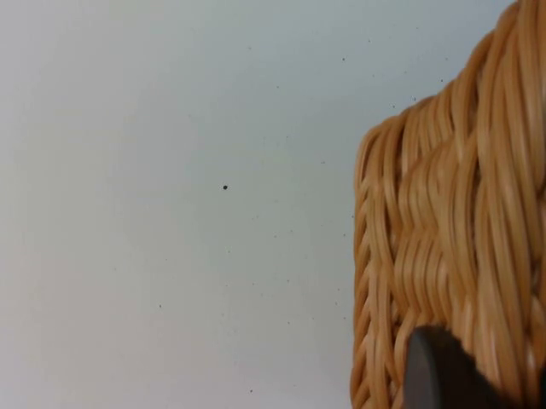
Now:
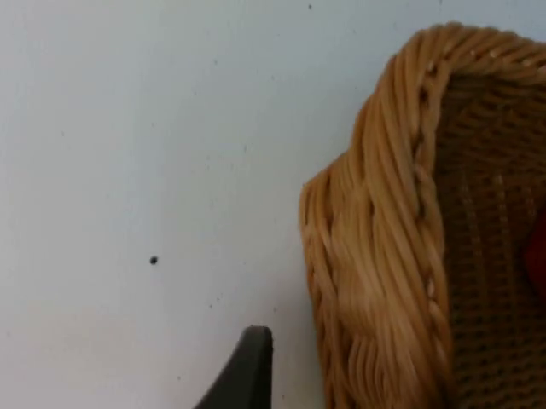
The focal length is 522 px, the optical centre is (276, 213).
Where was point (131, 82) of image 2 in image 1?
[228, 89]
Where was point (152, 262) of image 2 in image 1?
[224, 189]
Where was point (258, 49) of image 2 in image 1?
[306, 78]
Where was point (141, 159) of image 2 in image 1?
[227, 132]
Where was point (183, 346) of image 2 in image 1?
[234, 237]
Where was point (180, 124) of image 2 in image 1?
[251, 116]
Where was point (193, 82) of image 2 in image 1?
[263, 93]
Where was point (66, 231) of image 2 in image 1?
[183, 163]
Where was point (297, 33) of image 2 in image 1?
[333, 70]
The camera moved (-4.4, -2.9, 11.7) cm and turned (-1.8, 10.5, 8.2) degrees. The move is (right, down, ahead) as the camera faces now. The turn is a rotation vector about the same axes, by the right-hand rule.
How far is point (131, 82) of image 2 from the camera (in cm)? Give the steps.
Match in image 1: (228, 89)
Lens distortion: small
With the camera's turn undone = (228, 89) rotated by (1.8, -10.5, -8.2) degrees = (109, 82)
Shift in x = 109 − 131 = -22 px
Pixels from centre = 109 − 276 = -167 px
Depth = (focal length × move right − pixels from centre × move ahead) ÷ shift = (522 × (-4.4) − (-167) × 11.7) ÷ (-22) = (-2296.8 − (-1953.9)) ÷ (-22) = -342.9 ÷ (-22) = 15.6 cm
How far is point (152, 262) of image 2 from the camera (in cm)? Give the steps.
Match in image 1: (224, 189)
Lens distortion: small
With the camera's turn undone = (224, 189) rotated by (1.8, -10.5, -8.2) degrees = (120, 186)
Shift in y = 186 − 262 = -76 px
Pixels from centre = 186 − 213 = -27 px
Depth = (focal length × move down − pixels from centre × move ahead) ÷ shift = (522 × (-2.9) − (-27) × 11.7) ÷ (-76) = (-1513.8 − (-315.9)) ÷ (-76) = -1197.9 ÷ (-76) = 15.8 cm
